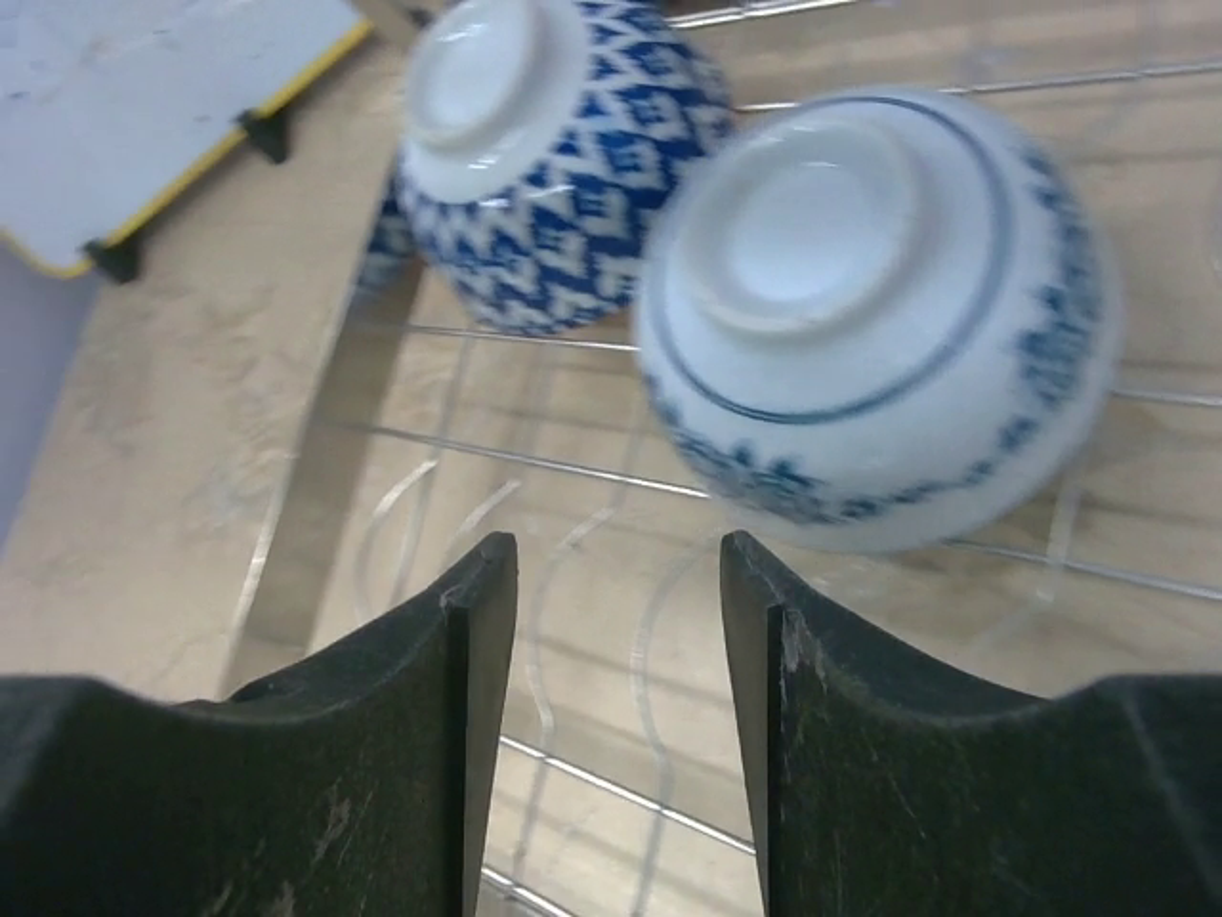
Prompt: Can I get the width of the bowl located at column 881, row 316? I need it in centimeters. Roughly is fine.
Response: 10 cm

